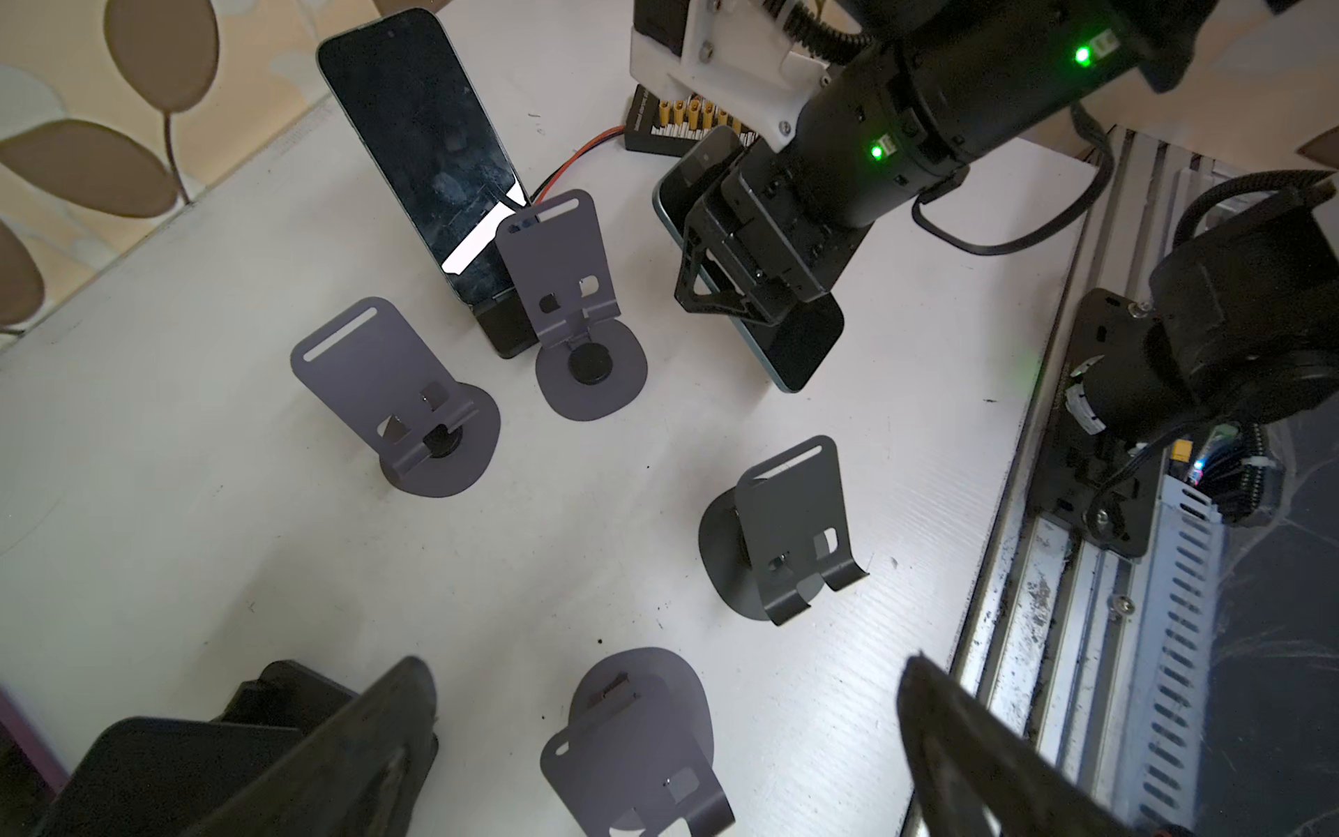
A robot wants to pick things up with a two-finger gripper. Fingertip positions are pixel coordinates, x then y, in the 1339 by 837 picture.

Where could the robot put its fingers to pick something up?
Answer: [[314, 408], [428, 326]]

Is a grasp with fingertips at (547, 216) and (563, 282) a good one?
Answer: Yes

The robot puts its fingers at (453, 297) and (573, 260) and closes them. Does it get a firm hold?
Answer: No

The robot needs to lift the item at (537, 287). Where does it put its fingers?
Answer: [[491, 270], [618, 245]]

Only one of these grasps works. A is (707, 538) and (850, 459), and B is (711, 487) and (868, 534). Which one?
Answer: A

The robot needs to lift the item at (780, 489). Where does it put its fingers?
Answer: [[718, 563], [865, 495]]

